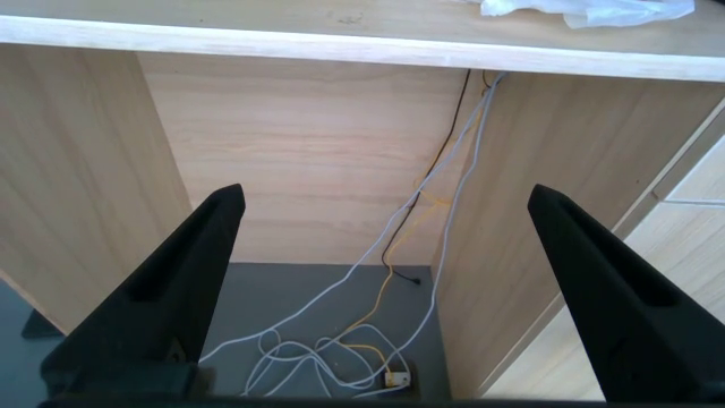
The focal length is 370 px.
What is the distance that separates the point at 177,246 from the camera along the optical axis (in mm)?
95

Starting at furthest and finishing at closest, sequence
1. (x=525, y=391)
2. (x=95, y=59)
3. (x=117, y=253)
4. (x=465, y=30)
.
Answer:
(x=525, y=391)
(x=117, y=253)
(x=95, y=59)
(x=465, y=30)

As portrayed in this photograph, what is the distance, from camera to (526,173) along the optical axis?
2.193ft

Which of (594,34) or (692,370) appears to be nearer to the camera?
(692,370)

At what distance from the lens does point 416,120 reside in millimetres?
875

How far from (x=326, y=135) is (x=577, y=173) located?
550mm

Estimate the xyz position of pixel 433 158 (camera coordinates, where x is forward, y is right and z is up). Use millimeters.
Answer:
(950, 171, 143)

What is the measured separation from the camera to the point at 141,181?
78.3 cm

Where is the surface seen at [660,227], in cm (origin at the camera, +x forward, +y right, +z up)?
(41.6, 32.4, -1.2)

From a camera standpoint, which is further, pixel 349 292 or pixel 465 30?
pixel 349 292

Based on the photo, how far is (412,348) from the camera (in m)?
1.10

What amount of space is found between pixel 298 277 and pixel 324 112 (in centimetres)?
57.6

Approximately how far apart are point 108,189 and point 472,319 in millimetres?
804

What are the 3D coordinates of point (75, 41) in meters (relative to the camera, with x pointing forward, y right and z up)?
(0.247, -0.191, 0.115)

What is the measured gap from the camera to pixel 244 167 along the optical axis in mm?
954

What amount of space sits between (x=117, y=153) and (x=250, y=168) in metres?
0.31

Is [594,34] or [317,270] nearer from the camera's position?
[594,34]

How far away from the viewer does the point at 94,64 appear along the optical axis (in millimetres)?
629

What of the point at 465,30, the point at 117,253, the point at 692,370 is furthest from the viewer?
the point at 117,253

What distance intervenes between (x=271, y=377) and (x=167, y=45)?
969mm

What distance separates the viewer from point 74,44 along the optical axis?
24.8 cm

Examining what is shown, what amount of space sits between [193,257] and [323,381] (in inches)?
40.97

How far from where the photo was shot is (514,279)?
2.304 ft
